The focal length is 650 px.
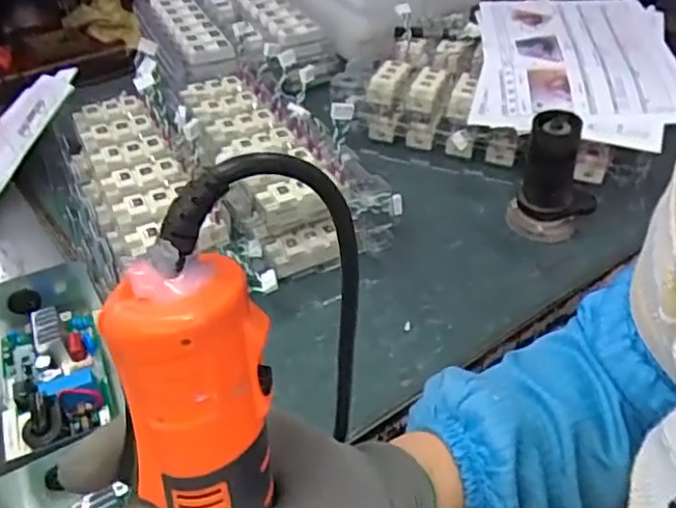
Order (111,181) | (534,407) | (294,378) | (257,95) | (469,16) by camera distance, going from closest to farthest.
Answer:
1. (534,407)
2. (294,378)
3. (111,181)
4. (257,95)
5. (469,16)

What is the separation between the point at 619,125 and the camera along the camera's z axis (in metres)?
0.755

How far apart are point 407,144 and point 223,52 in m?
0.331

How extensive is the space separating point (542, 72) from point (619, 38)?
0.449 feet

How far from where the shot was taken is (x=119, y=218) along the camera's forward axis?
672 mm

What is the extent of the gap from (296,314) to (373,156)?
0.325 metres

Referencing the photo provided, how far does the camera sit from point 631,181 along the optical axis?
79.8 centimetres

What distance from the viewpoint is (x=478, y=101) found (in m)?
0.819

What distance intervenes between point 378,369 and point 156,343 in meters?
0.428

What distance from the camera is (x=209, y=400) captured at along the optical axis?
198mm

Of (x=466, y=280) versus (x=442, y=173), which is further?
(x=442, y=173)

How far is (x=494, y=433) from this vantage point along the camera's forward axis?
0.307 meters

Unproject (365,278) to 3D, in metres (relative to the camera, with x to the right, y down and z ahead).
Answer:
(0.029, 0.026, 0.688)

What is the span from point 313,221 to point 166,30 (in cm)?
59.0

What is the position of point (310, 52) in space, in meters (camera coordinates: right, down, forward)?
(-0.045, -0.331, 1.060)

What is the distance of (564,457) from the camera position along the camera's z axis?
1.073 feet

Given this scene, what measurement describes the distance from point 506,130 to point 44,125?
593mm

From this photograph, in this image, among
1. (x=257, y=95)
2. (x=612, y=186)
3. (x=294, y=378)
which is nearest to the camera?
(x=294, y=378)

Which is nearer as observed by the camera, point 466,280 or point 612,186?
point 466,280

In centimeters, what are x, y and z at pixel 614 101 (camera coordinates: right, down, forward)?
(32.6, -18.1, 78.0)

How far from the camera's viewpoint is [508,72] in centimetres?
84.5

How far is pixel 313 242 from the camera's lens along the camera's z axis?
699 millimetres

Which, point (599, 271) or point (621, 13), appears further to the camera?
point (621, 13)
